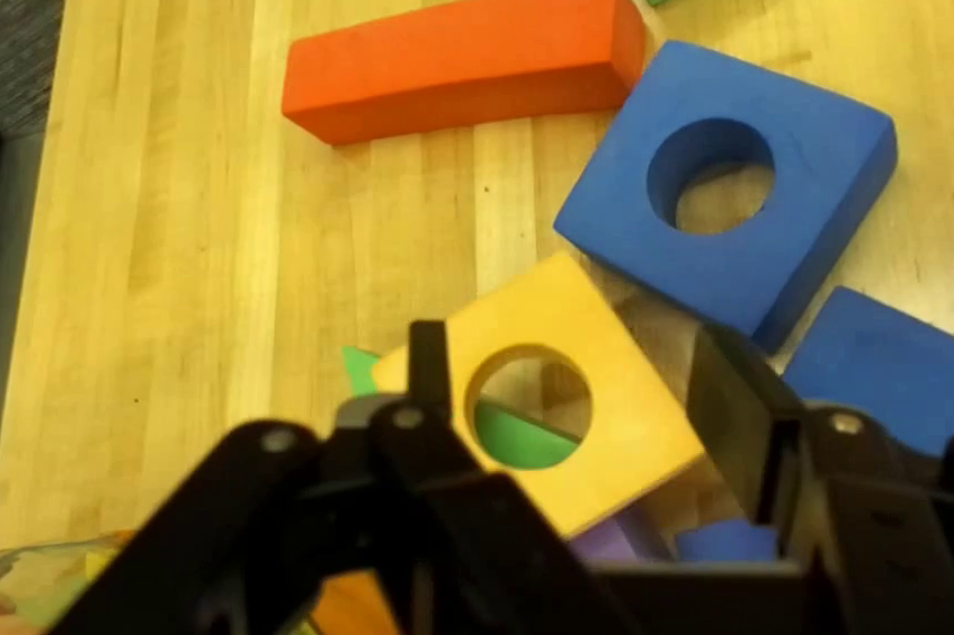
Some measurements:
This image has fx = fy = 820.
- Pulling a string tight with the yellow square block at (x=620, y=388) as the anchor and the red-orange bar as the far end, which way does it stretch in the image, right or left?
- Left
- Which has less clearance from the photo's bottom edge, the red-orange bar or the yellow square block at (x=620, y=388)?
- The yellow square block
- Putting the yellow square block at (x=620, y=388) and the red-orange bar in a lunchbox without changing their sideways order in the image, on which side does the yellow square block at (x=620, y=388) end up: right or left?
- Right
